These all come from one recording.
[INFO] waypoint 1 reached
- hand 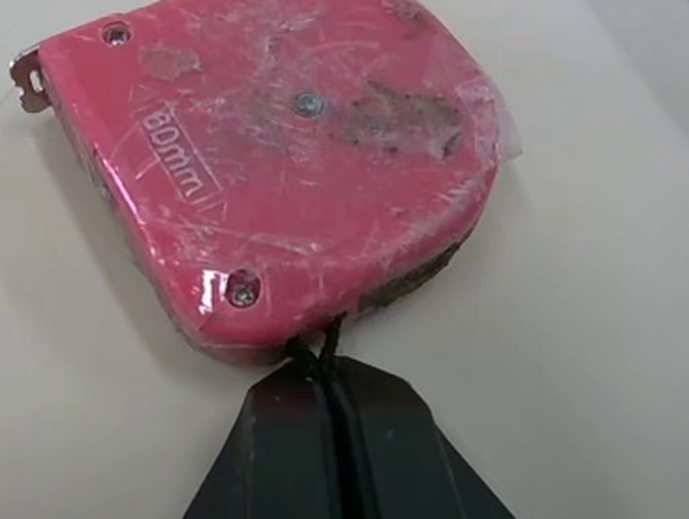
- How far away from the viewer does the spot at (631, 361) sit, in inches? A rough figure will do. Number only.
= 4
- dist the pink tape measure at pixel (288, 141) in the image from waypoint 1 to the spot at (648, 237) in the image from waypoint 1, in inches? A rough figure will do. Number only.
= 2
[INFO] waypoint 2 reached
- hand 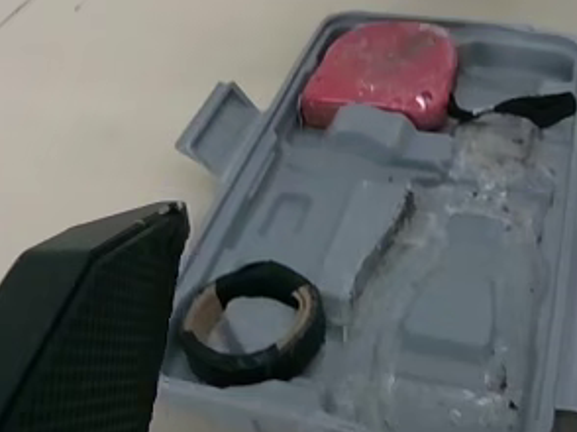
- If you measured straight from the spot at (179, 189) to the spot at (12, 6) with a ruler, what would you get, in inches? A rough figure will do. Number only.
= 8
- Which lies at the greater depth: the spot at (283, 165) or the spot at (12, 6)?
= spot at (12, 6)
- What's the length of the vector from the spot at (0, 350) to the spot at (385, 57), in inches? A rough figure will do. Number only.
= 11
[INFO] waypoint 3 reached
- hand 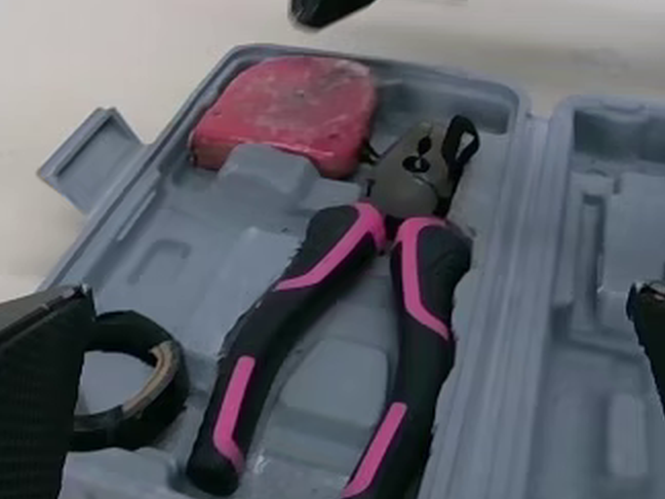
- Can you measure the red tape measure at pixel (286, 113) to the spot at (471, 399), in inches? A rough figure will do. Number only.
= 5
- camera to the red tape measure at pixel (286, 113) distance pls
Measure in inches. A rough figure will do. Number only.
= 11
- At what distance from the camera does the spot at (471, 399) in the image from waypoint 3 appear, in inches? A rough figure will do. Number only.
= 8
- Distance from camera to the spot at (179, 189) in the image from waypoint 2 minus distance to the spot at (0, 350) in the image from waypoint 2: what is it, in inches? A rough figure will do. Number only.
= 9
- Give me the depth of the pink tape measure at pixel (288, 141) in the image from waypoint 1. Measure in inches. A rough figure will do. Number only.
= 4
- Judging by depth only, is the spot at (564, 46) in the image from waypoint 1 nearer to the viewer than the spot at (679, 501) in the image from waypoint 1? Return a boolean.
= False
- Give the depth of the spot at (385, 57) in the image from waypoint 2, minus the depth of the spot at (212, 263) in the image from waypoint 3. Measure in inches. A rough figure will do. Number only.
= 3
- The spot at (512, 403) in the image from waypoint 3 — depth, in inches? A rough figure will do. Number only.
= 8
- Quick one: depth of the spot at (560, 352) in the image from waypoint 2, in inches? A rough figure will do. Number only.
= 8
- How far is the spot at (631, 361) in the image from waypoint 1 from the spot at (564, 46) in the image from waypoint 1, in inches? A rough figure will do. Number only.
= 2
